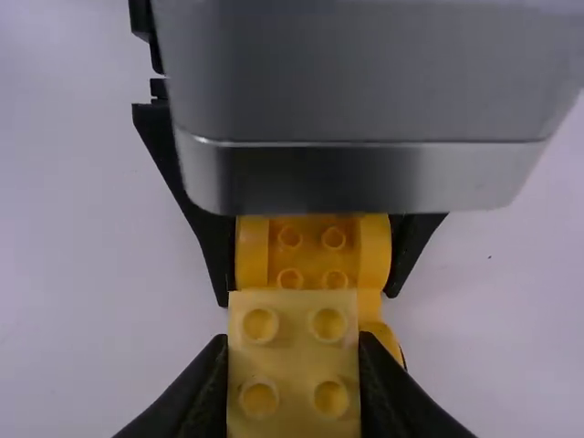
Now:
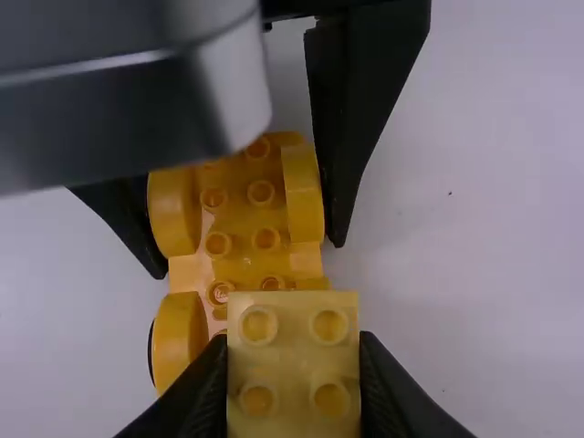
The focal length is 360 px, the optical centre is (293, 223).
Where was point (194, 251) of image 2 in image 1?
[268, 284]
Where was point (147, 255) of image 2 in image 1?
[223, 282]
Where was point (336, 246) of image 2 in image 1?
[390, 296]
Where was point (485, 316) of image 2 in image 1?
[517, 377]
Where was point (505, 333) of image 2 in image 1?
[536, 396]
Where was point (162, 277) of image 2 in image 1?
[226, 305]
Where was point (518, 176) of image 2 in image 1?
[545, 254]
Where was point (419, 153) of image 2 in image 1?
[460, 222]
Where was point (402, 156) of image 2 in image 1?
[446, 223]
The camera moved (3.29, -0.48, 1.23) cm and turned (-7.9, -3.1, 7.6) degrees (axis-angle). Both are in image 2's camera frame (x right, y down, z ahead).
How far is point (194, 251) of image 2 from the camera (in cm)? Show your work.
Match in image 1: (268, 284)
Lens distortion: small
With the camera's turn undone = (268, 284) rotated by (7.9, 3.1, -7.6) degrees = (293, 235)
Parallax in x = 293 − 194 = 99 px
Pixels from centre = 293 − 293 = 0 px
Depth = (focal length × move right − pixels from centre × move ahead) ÷ parallax = (360 × 3.29 − 0 × 1.23) ÷ 99 = (1184.4 − 0) ÷ 99 = 1184.4 ÷ 99 = 12.0 cm
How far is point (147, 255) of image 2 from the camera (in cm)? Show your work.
Match in image 1: (223, 282)
Lens distortion: small
With the camera's turn undone = (223, 282) rotated by (7.9, 3.1, -7.6) degrees = (249, 239)
Parallax in x = 249 − 147 = 102 px
Pixels from centre = 249 − 293 = -44 px
Depth = (focal length × move right − pixels from centre × move ahead) ÷ parallax = (360 × 3.29 − (-44) × 1.23) ÷ 102 = (1184.4 − (-54.12)) ÷ 102 = 1238.52 ÷ 102 = 12.1 cm
